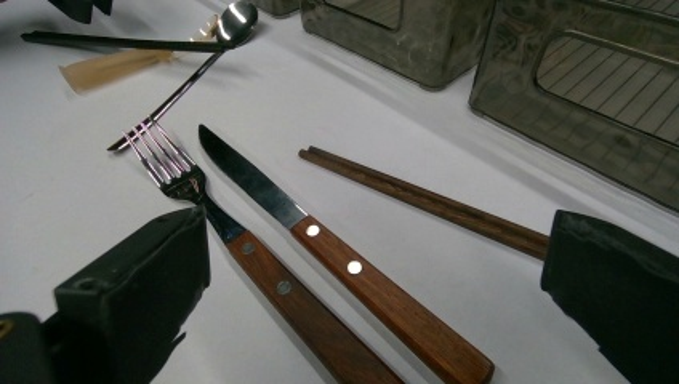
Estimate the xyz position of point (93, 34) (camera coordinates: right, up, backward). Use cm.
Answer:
(-24.0, 15.4, -33.7)

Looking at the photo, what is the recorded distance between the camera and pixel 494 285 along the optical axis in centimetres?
14.4

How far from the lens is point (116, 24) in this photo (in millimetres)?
347

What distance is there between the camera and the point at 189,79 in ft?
0.877

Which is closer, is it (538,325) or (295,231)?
(538,325)

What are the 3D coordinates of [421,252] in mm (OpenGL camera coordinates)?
(37, -27, -157)

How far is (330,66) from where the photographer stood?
0.263 meters

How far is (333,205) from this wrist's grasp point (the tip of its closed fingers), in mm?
66

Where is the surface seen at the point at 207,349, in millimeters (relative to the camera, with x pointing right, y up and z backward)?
(-51, -62, -135)

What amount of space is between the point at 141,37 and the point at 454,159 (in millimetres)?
308

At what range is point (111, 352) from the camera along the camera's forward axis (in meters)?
0.054

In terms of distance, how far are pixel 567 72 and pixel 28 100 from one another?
14.68 inches

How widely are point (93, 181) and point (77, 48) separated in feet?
0.648

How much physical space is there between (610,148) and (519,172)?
0.041 m

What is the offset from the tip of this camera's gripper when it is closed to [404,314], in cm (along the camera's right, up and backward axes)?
(1.6, -4.0, -1.8)

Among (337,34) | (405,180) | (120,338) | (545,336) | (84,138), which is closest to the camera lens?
(120,338)

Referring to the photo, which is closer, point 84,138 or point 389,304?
point 389,304

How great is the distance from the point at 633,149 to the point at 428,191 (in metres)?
0.094

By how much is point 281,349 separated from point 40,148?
0.217m

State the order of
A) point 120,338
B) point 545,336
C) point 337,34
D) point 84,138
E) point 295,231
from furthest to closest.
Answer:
point 337,34 > point 84,138 > point 295,231 > point 545,336 > point 120,338

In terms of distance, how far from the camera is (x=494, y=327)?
0.133 metres

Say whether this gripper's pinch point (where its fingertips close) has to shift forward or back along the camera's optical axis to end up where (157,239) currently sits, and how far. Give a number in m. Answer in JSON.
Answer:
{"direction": "back", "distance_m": 0.045}

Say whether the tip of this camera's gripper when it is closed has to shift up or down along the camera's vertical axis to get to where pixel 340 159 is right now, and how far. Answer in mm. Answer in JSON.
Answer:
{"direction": "up", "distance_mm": 25}

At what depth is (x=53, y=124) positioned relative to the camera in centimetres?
24.4

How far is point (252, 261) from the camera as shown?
0.150 m

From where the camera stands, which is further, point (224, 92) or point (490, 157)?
point (224, 92)

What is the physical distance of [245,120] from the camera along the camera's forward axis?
228mm
